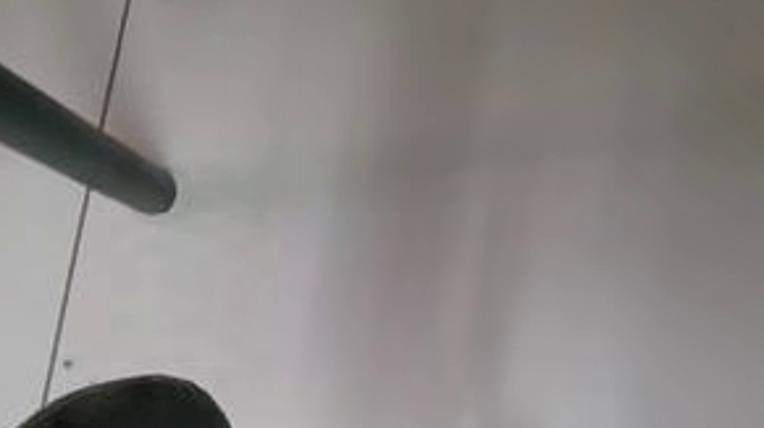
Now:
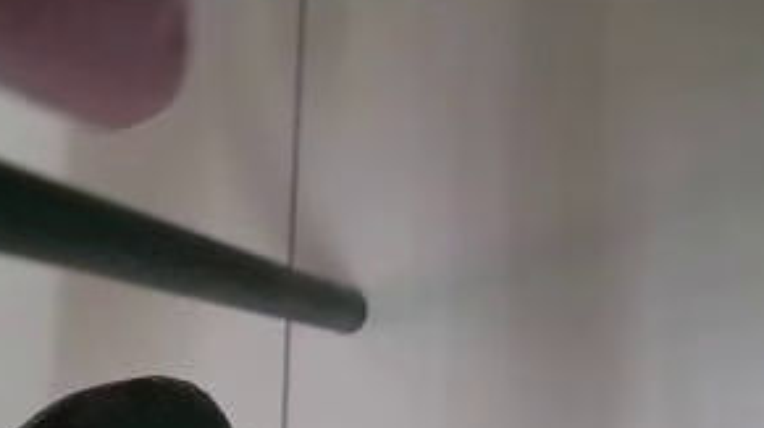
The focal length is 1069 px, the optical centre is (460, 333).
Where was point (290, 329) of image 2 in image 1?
[88, 197]
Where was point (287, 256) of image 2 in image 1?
[99, 117]
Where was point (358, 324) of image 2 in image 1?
[163, 206]
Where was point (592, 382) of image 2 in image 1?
[399, 309]
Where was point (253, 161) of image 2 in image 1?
[79, 11]
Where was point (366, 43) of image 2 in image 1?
out of view
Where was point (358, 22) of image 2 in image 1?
out of view
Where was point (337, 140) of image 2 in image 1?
[176, 7]
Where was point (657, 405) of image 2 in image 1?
[460, 344]
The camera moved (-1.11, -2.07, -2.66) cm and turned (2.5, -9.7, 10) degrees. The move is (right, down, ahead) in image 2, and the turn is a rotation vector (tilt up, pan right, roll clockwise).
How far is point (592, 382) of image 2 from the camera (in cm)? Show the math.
Same point in image 1: (399, 309)
Lens distortion: small
Without the rotation = (399, 309) rotated by (-2.5, 9.7, -10) degrees = (580, 351)
Disparity in y = 351 - 382 = -31 px
Pixels from centre = 351 - 333 = 18 px
Depth = (focal length * move down - pixels from centre * move ahead) / disparity = (1069 * (-2.07) - 18 * (-2.66)) / (-31) = (-2212.83 - (-47.88)) / (-31) = -2164.95 / (-31) = 69.8 cm
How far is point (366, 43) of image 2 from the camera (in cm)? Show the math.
Same point in image 1: out of view, so can't triangulate
Estimated depth ~ 76.1 cm
